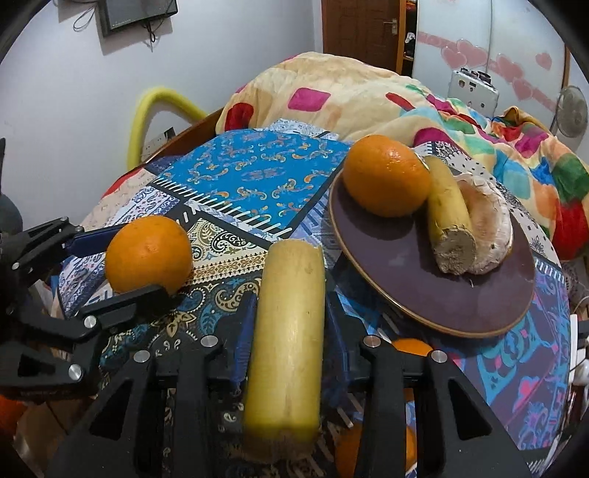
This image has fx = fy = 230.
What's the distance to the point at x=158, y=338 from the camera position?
118 millimeters.
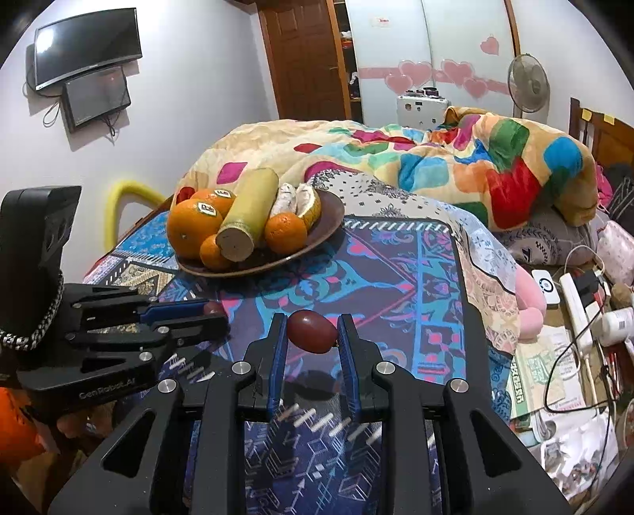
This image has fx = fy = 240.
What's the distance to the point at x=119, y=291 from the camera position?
146 millimeters.
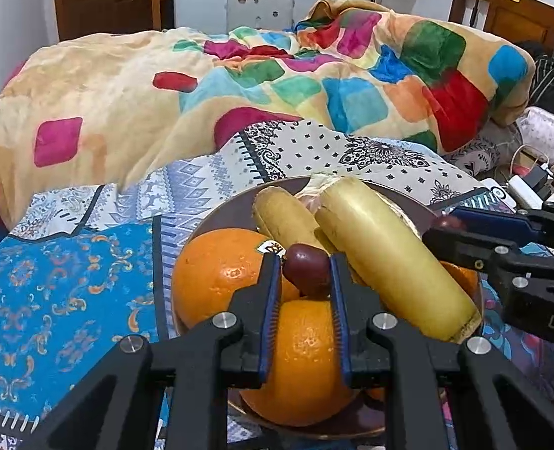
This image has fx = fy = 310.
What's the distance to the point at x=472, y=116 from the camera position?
480 millimeters.
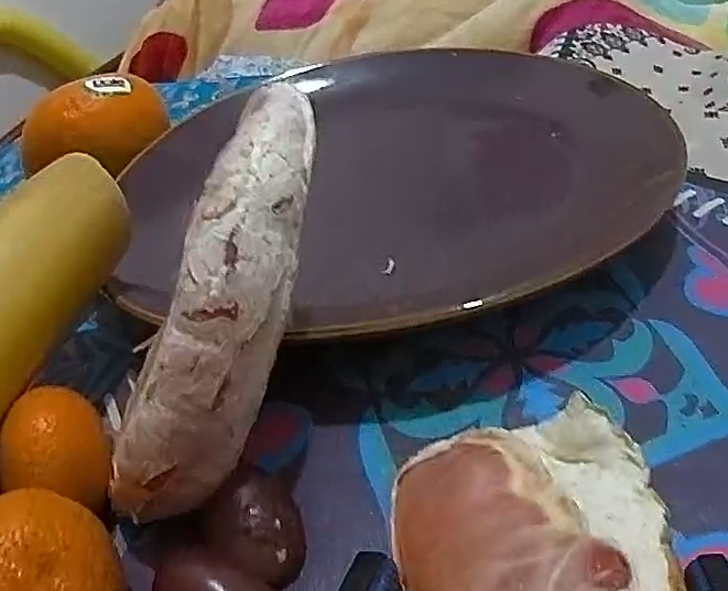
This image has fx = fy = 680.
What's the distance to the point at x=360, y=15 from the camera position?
551 millimeters.
